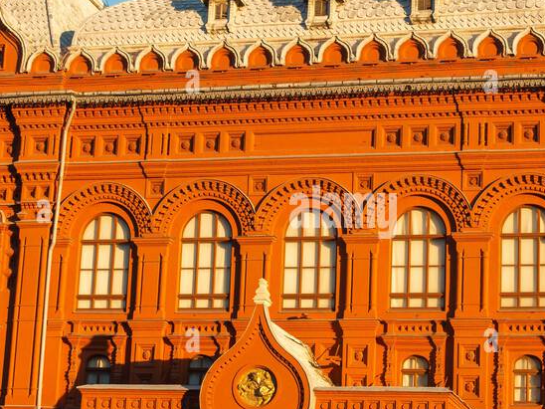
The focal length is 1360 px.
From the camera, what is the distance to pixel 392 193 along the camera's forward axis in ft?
130

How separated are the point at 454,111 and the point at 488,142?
1.36 metres

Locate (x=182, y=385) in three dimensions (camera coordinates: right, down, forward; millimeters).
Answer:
(-2548, 5128, 38636)

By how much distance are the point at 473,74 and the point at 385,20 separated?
4.00 meters

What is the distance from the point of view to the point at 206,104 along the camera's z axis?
41467 mm

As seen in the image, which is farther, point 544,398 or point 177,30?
point 177,30

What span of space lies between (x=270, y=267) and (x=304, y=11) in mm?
8592

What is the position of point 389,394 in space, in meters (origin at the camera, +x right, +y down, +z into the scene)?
(2.99, 4.87, 34.73)

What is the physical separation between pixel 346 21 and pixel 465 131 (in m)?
5.70

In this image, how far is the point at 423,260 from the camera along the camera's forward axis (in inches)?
1538

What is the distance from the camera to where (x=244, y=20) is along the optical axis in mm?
43400

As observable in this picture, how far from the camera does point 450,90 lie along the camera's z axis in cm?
3914

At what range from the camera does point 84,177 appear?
4220cm

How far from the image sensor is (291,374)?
116ft

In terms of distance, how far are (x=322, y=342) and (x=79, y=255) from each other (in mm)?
8320

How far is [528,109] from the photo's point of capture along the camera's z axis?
1529 inches

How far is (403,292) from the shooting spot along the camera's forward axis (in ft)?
128

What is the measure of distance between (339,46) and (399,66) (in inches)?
82.2

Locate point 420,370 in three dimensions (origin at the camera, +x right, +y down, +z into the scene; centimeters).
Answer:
(416, 468, 3812)
